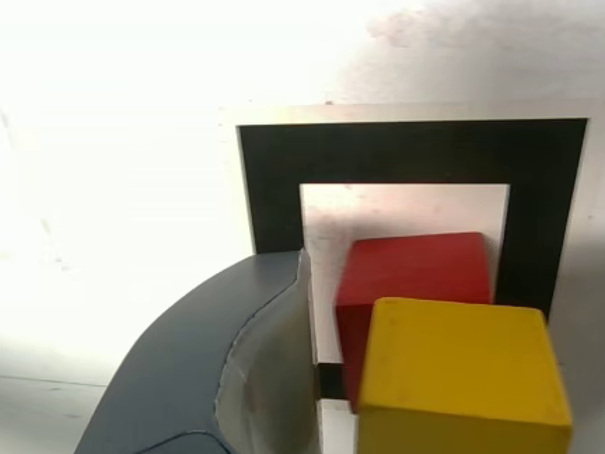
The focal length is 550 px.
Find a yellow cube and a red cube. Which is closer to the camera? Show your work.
Yellow cube: at (462, 404), depth ≈ 10.9 cm
Red cube: at (443, 268), depth ≈ 15.3 cm
Depths: 10.9 < 15.3
Answer: yellow cube
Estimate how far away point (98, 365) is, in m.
0.233
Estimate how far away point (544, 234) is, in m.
0.163
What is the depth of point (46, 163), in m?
0.183
